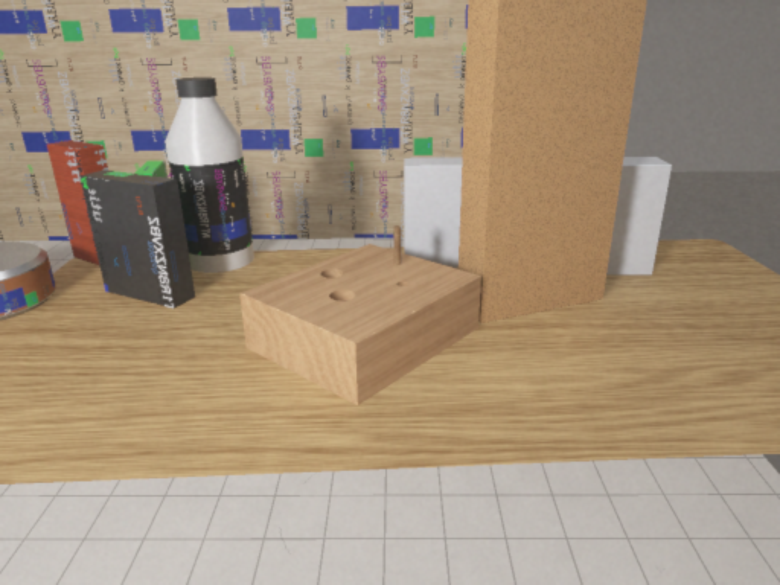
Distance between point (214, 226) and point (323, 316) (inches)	7.6
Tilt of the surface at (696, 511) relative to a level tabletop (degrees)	0
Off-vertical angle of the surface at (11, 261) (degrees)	88
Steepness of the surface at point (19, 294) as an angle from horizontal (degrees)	90
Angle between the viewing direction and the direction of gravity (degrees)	66
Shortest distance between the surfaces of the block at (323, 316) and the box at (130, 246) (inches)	3.5
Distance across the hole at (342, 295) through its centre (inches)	0.6
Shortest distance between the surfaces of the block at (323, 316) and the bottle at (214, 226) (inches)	4.6
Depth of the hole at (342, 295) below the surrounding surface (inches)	0.3
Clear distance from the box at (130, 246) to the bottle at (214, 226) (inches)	1.6
